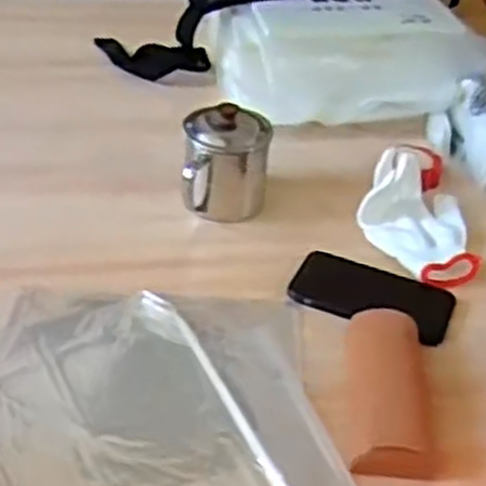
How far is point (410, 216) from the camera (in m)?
0.872
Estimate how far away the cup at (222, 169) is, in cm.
89.6
